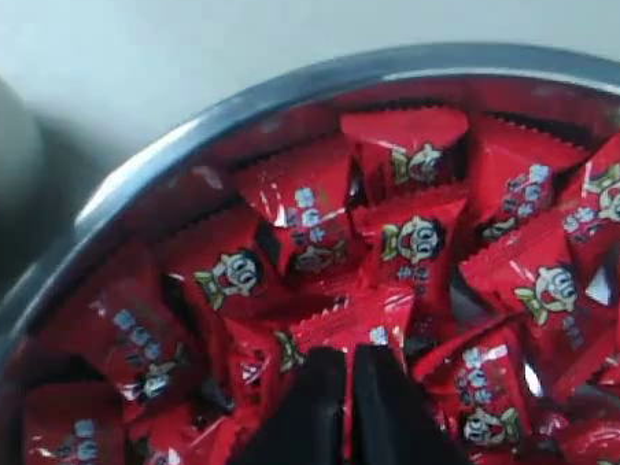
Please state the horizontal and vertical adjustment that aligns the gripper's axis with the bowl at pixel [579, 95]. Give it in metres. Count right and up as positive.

0.052, 0.044

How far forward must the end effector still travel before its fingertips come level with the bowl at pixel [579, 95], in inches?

2.0

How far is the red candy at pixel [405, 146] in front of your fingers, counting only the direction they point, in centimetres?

5.1

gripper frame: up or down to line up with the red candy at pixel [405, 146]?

up

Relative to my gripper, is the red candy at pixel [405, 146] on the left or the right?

right

